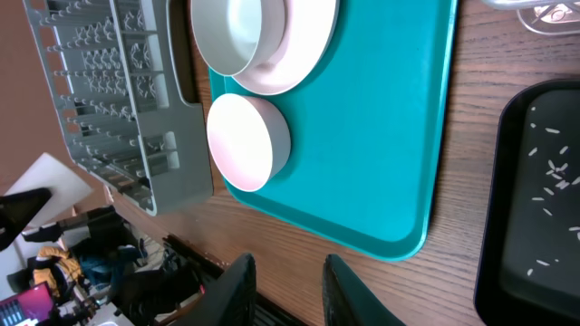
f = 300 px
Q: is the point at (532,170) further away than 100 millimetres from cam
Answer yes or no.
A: yes
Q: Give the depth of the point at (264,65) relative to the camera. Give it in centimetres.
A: 34.0
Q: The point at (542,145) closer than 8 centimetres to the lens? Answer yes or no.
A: no
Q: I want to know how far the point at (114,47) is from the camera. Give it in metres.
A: 0.588
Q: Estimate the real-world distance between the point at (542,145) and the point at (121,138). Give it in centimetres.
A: 73.6
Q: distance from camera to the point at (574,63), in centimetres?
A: 18.1
